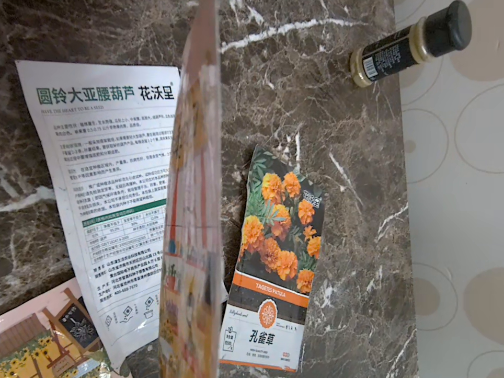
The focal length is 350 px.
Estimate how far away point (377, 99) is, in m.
0.437
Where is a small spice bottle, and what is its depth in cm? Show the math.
Location: (437, 35)
Edges: (403, 29), (419, 63)
Size in pixels = sqrt((419 - 403)**2 + (63 - 29)**2) = 38 px
Physical size ~ 3.5 cm
Distance from the camera = focal length * physical size / size in pixels = 350 * 3.5 / 38 = 32.2 cm
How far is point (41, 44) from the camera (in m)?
0.205
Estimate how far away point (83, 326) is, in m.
0.218
